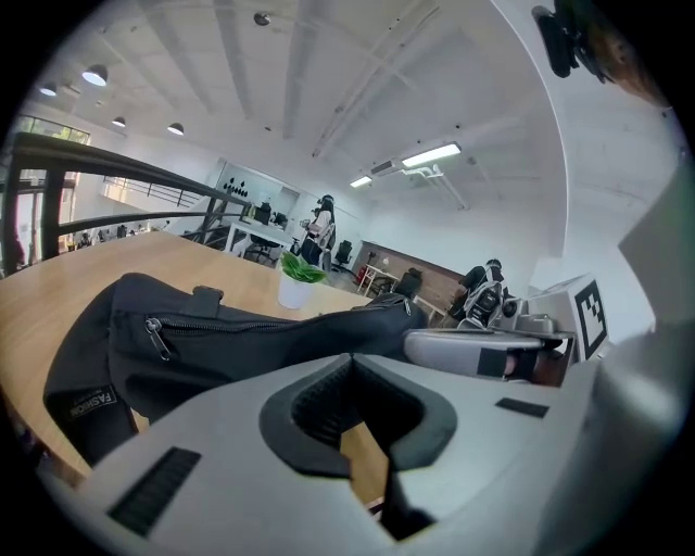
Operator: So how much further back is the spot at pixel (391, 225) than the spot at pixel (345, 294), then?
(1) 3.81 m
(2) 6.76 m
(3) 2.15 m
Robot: 1
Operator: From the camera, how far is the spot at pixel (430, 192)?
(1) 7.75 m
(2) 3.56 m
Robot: 2
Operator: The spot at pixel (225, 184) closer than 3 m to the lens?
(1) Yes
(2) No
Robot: 2
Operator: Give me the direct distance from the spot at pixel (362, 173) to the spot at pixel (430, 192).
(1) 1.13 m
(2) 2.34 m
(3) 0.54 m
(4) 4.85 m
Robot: 2
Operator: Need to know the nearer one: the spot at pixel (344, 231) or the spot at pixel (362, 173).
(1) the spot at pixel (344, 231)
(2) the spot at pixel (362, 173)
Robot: 2
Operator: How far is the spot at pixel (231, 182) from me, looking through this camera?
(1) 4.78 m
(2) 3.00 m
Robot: 1
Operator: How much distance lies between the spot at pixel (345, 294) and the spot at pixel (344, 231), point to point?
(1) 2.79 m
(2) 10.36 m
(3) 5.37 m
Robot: 3
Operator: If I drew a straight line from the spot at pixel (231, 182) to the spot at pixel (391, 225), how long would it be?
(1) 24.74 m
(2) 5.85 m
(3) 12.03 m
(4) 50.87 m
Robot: 2
